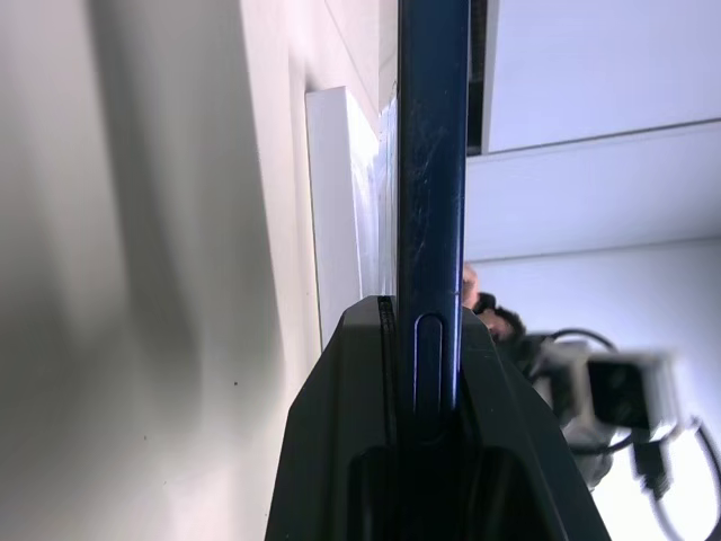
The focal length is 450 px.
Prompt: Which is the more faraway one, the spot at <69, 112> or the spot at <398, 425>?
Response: The spot at <69, 112>

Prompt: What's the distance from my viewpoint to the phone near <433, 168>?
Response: 0.062 m

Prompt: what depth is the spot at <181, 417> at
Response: 0.129 m

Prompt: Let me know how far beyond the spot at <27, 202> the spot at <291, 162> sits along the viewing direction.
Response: 0.157 m

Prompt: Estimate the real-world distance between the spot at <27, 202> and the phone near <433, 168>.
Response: 0.084 m

